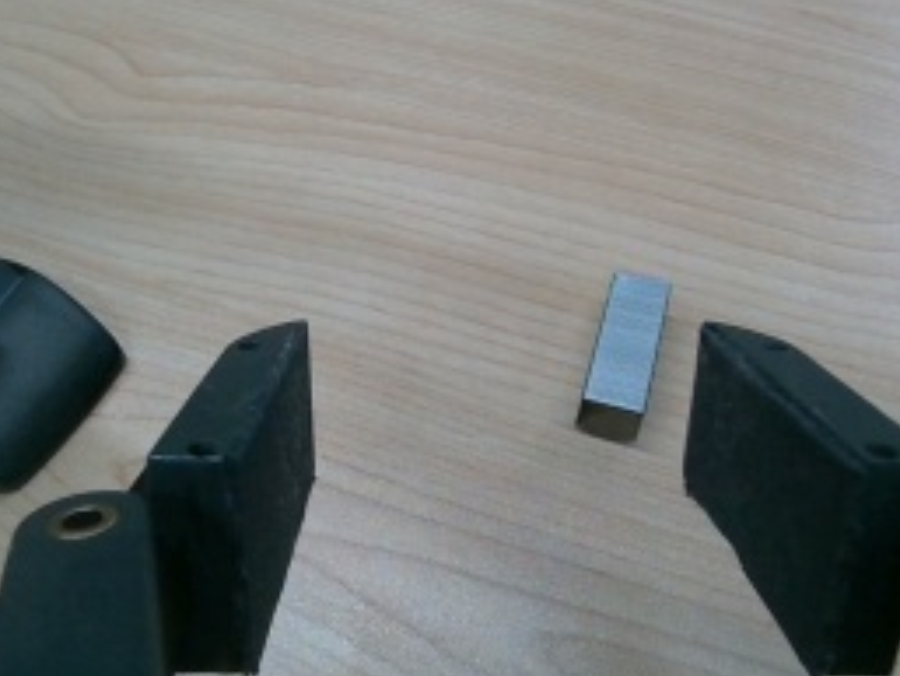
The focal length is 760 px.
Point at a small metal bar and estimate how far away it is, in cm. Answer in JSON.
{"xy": [625, 352], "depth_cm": 15.8}
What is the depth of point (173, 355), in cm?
17.3
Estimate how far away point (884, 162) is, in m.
0.20
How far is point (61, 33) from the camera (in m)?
0.26
